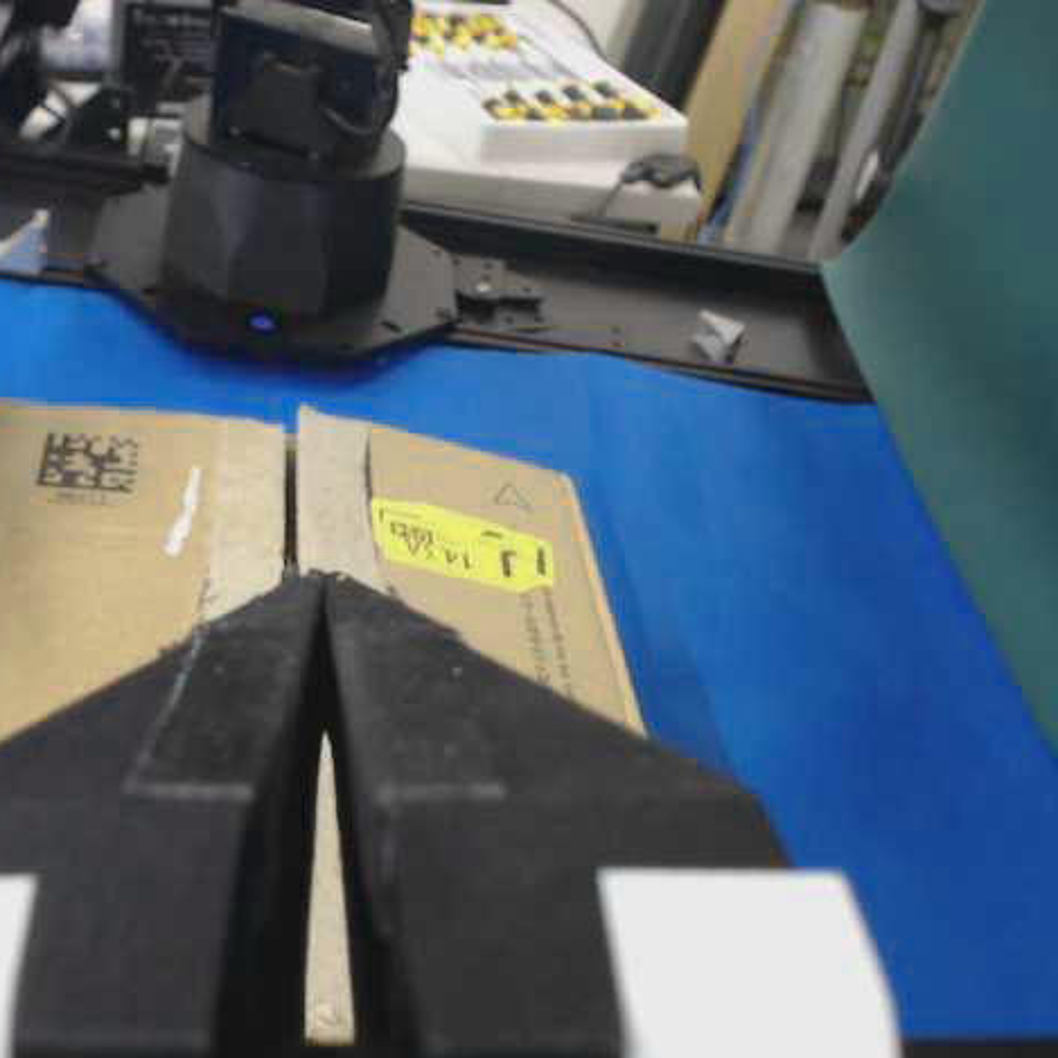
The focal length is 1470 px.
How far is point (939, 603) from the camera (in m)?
0.678
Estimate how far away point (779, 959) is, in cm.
8.0
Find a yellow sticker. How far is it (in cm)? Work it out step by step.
Position in the image: (434, 540)
Edge pixels: (374, 523), (553, 570)
Apparent span = √((553 − 374)² + (570 − 523)²) = 185 px
True span ≈ 5.9 cm
Distance from the camera = focal length × true span ÷ apparent span = 1470 × 5.9 ÷ 185 = 46.9 cm
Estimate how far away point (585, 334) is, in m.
0.856
